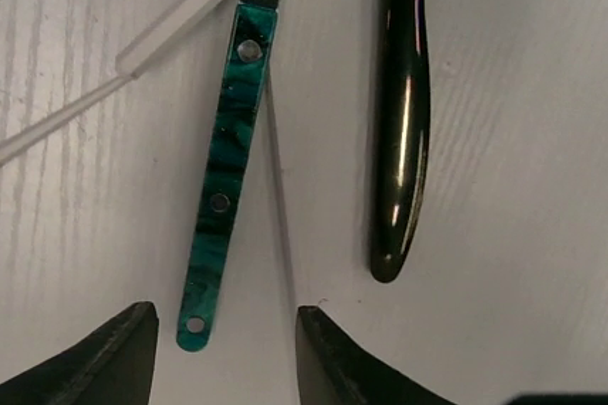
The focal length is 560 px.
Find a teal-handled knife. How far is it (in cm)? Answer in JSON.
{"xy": [257, 7], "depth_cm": 15.4}
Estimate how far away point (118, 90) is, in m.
0.168
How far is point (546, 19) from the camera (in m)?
0.167
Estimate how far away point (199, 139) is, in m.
0.176
